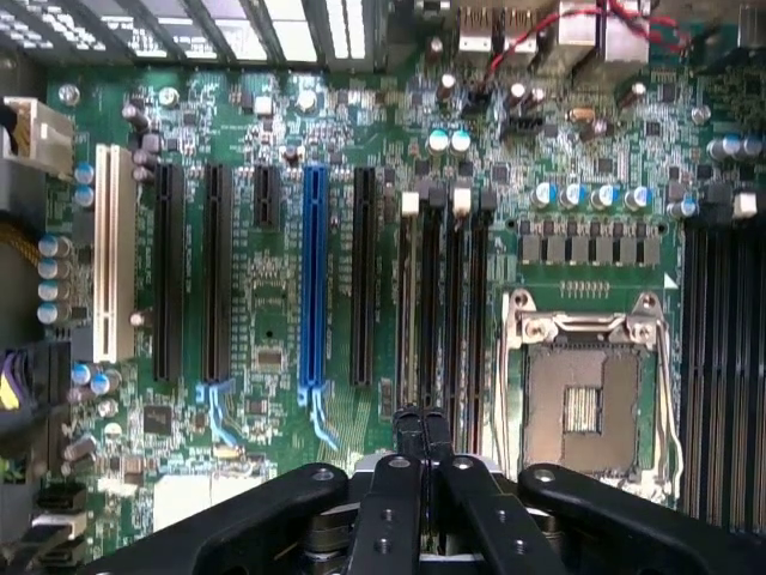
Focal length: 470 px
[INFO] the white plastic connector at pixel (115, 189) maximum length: 8.5 cm
